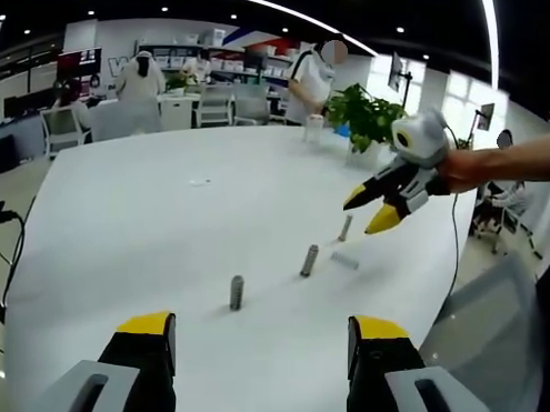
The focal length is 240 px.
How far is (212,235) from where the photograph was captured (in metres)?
0.408

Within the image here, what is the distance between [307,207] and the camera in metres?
0.557

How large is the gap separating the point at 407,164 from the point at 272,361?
32.2 cm

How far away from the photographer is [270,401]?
0.597ft

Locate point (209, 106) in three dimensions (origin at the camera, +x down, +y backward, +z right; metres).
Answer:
(-1.319, -2.813, -0.851)

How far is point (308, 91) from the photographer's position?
5.246ft

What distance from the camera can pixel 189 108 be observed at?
104.51 inches

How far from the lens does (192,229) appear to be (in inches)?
16.37

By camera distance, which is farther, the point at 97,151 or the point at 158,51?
the point at 158,51

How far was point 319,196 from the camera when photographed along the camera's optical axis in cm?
62.0

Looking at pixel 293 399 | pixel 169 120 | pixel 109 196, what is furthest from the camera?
pixel 169 120

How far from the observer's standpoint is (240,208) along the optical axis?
1.652 feet

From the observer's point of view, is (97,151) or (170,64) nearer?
(97,151)

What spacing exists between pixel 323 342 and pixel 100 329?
11.21 inches

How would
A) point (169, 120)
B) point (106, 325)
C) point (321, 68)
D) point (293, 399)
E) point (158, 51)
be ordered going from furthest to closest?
point (158, 51) → point (169, 120) → point (321, 68) → point (106, 325) → point (293, 399)

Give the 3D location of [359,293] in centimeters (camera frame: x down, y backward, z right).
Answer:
(13.8, -33.7, 13.4)

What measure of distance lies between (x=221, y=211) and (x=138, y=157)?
44.9cm

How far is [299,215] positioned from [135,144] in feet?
2.393

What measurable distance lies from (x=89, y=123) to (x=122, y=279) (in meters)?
1.008

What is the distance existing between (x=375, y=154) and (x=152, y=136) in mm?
973

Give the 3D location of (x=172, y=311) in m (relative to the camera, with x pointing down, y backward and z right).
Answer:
(0.135, -0.259, -0.130)

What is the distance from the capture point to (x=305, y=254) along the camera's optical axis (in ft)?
1.323

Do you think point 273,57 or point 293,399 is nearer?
point 293,399
